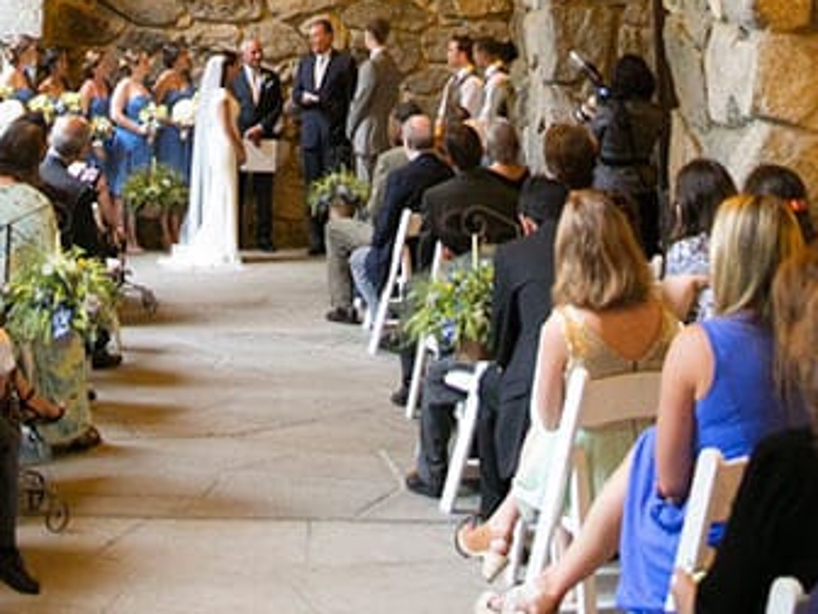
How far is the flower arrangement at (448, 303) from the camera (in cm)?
411.3
